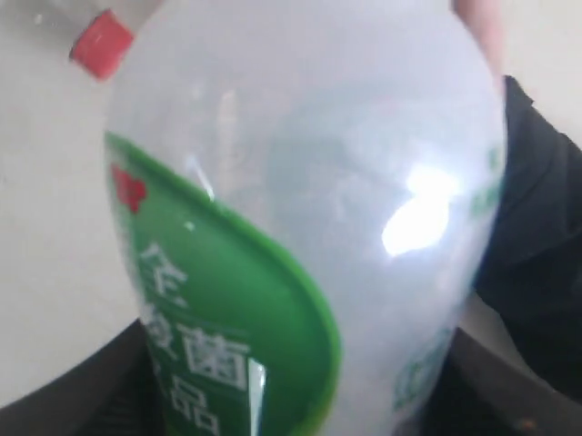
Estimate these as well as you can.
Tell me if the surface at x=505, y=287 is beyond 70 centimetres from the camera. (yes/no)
No
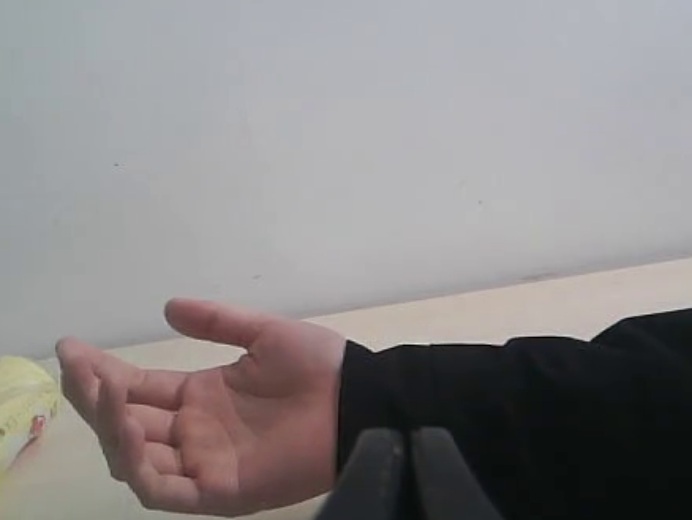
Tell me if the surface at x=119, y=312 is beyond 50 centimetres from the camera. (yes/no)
Yes
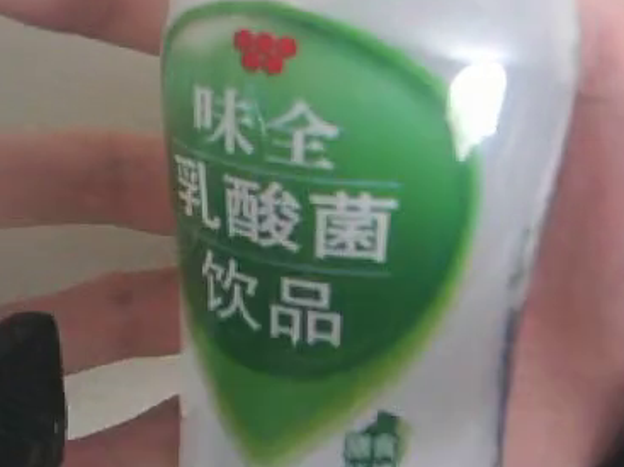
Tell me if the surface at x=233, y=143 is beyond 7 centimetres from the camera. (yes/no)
Yes
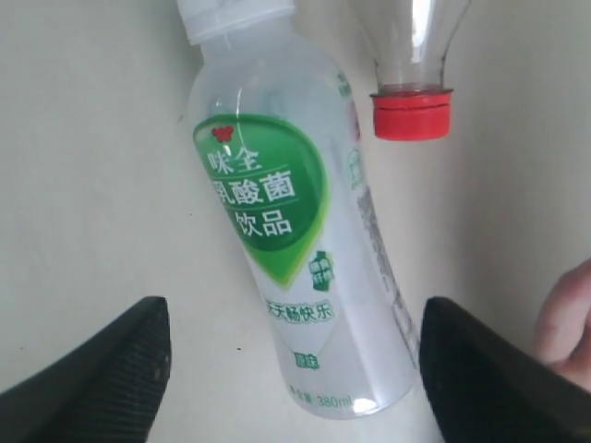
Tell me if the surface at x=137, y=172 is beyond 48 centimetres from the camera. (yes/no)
No
